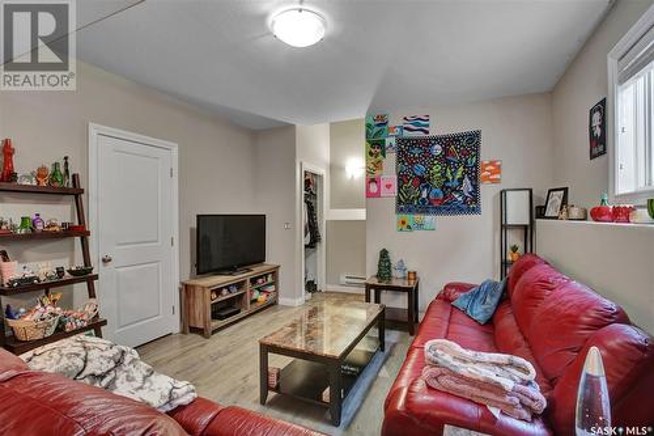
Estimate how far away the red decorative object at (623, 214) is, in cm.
157.0
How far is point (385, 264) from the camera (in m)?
3.678
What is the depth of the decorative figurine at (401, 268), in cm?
369.9
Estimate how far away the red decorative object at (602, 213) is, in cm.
172.3
